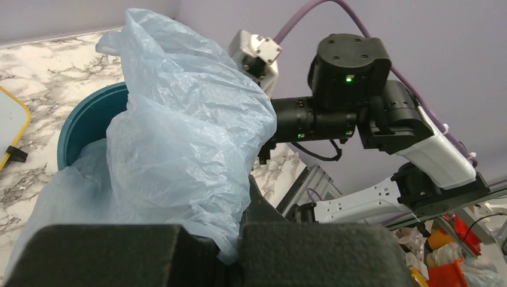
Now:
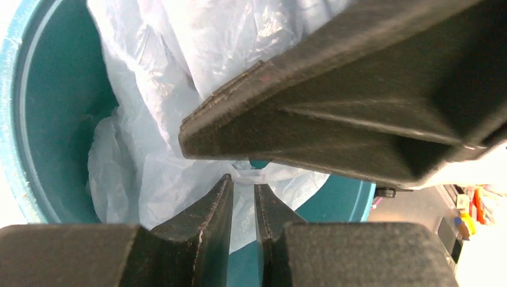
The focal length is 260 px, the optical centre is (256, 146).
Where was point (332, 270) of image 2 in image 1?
on the gripper
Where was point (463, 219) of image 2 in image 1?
[413, 275]
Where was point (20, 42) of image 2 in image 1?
[71, 122]
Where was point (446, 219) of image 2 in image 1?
hidden
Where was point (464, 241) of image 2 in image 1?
out of view
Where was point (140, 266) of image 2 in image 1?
on the gripper
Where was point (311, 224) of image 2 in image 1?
on the gripper
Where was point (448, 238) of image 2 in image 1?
out of view
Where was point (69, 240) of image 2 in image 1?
on the gripper
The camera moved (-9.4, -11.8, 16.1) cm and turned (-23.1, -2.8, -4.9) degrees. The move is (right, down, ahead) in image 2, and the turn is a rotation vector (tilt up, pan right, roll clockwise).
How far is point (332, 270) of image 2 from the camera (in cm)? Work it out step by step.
Same point in image 1: it moves with the camera, so can't triangulate
Depth by eye ≈ 3.0 cm
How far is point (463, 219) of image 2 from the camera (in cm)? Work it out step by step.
Same point in image 1: (413, 275)
Lens distortion: small
Corrected for the turn = (413, 275) rotated by (23.1, 2.8, 4.9) degrees = (405, 175)
Parallax in x = 405 − 463 = -58 px
Pixels from centre = 405 − 256 = 149 px
Depth = (focal length × move right − pixels from centre × move ahead) ÷ parallax = (260 × (-9.4) − 149 × 16.1) ÷ (-58) = (-2444 − 2398.9) ÷ (-58) = -4842.9 ÷ (-58) = 83.5 cm
